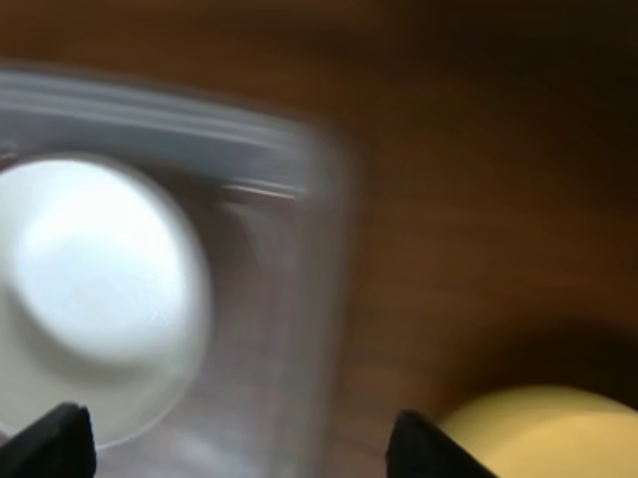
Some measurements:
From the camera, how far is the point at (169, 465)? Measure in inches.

Looks like 10.7 inches.

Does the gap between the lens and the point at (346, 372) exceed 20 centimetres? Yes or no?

Yes.

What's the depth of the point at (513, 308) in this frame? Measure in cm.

Close to 27.8 centimetres.

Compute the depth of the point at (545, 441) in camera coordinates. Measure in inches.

It's 8.8 inches away.

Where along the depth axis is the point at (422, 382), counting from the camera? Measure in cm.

Looks like 27.6 centimetres.

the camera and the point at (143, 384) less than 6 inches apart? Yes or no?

No.

